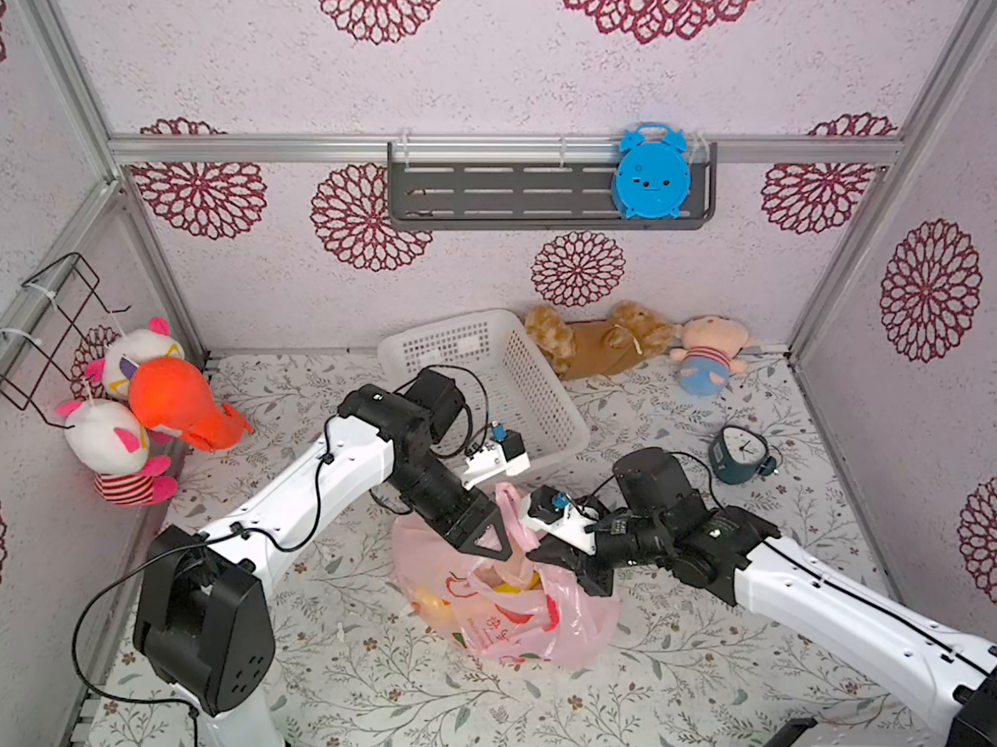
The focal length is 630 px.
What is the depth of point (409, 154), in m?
0.944
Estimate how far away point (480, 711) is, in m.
0.822
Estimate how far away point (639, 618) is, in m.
0.902
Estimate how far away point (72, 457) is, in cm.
85.7
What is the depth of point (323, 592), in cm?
92.9
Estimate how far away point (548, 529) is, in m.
0.679
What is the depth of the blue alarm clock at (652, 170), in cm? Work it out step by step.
Edges: (614, 170), (690, 170)
Real size ~ 10.9 cm
Apparent size = 690 - 614 = 76 px
Distance from the camera = focal length * real size / apparent size = 630 * 10.9 / 76 = 90.4 cm
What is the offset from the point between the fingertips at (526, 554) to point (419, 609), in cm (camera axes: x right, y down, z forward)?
-14.2, 10.6, 12.3
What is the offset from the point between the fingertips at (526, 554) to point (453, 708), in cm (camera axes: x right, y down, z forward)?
-9.2, 21.3, 5.1
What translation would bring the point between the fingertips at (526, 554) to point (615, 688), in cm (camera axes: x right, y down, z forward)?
12.4, 19.3, 6.8
